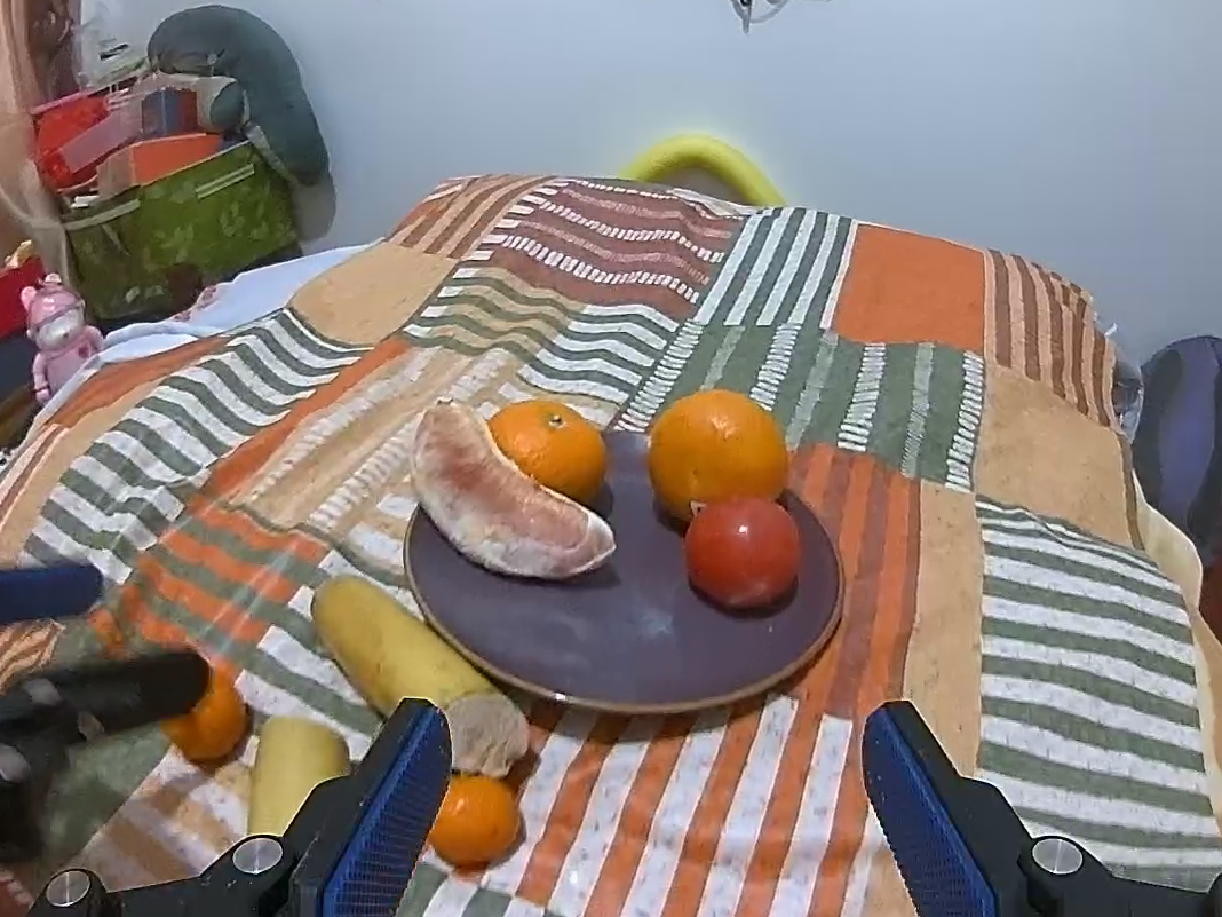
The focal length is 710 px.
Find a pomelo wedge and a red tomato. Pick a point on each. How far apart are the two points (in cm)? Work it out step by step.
Pomelo wedge: at (506, 514), depth ≈ 29.9 cm
Red tomato: at (740, 550), depth ≈ 28.8 cm
Difference in the image plane ≈ 10.0 cm
Depth difference = 29.9 − 28.8 = 1.1 cm
Total distance = √(difference in the image plane² + depth difference²) = √(10.0² + 1.1²) = 10.1 cm
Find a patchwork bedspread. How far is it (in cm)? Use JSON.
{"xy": [902, 420], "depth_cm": 40.4}
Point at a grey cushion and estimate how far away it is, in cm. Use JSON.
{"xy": [248, 79], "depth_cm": 112.9}
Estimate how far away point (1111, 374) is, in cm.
47.6
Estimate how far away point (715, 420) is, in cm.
31.9
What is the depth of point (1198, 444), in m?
1.012
